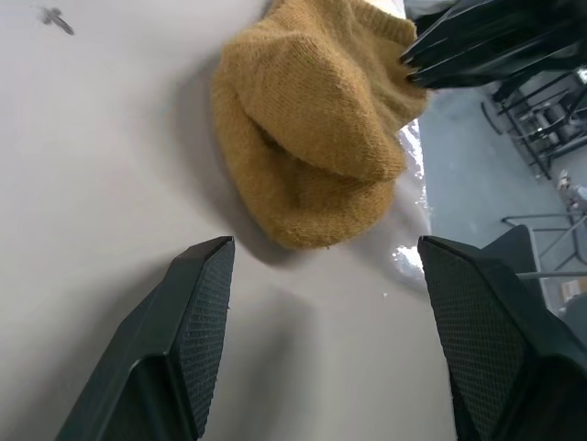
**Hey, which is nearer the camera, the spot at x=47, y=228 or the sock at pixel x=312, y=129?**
spot at x=47, y=228

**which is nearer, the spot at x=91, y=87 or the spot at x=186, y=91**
spot at x=91, y=87

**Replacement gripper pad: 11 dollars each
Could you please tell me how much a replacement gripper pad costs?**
A replacement gripper pad costs 11 dollars.

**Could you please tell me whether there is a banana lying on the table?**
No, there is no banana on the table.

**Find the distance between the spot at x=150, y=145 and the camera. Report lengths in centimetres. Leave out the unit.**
10.1

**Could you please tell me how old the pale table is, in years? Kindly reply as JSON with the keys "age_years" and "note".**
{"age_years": null, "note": "The table's age cannot be told from the photo."}

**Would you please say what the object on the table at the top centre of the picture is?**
A mustard knitted item, like a sock

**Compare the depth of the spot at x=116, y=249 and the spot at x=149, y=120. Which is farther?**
spot at x=149, y=120

